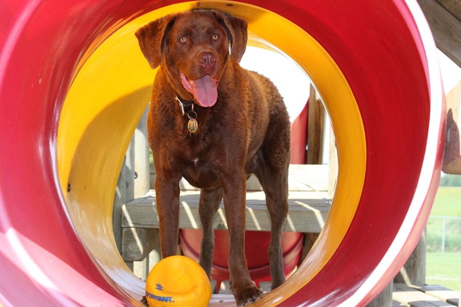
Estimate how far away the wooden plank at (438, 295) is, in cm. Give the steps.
Opposite edges: (416, 287), (458, 302)
True size ≈ 36.3 cm
Size in the image = √((458 - 416)² + (302 - 287)²) = 45 px
Focal length ≈ 560 px
Distance = focal length · true size / size in the image = 560 · 36.3 / 45 = 451.7 cm
